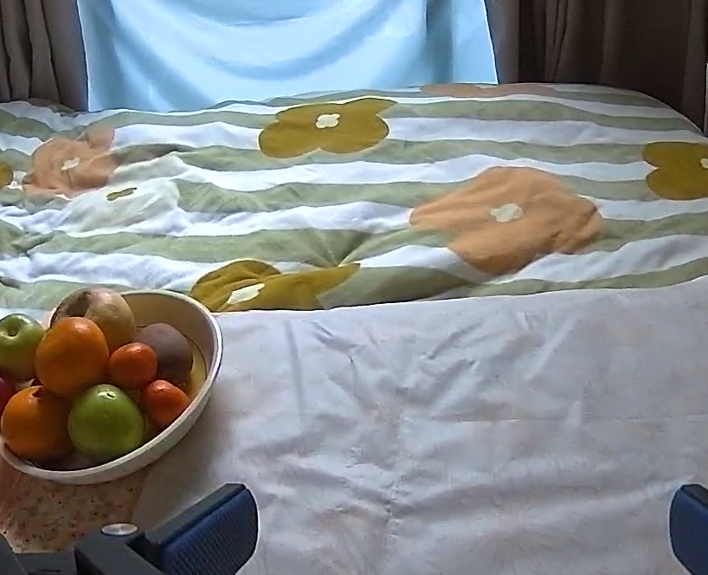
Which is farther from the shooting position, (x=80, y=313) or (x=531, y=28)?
(x=531, y=28)

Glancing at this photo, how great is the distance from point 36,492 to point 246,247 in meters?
0.620

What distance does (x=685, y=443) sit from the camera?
38.2 cm

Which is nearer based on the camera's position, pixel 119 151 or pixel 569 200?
pixel 569 200

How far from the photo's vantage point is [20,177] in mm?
1320

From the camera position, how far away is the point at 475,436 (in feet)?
1.369

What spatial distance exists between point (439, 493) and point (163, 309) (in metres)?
0.281

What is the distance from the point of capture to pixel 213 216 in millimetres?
1097

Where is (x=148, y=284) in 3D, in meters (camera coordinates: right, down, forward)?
(-0.319, -0.008, 0.965)

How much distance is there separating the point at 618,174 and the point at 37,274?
103.4cm

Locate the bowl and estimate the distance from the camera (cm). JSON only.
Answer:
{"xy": [209, 359], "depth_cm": 48.1}

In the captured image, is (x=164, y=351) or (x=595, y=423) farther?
(x=164, y=351)

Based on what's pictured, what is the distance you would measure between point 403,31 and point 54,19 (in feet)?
3.155

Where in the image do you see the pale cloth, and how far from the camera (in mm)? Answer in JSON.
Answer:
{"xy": [494, 411], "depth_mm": 434}

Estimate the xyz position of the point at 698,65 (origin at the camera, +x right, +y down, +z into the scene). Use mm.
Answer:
(815, -563, 1348)

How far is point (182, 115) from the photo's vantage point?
55.25 inches

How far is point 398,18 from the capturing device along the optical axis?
1608 mm

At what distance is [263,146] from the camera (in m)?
1.246

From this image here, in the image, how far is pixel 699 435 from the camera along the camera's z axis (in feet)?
1.260
